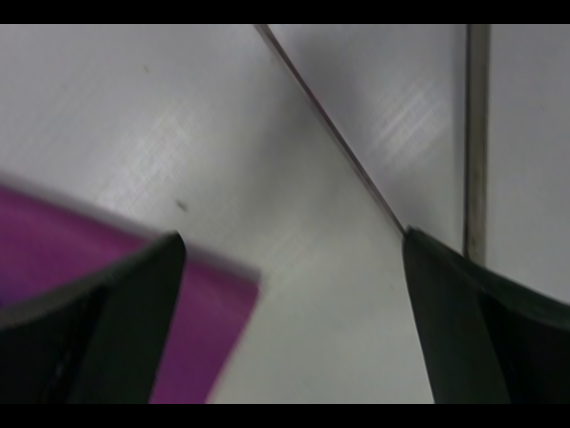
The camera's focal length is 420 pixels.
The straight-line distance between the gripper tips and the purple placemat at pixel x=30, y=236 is 14.4cm.
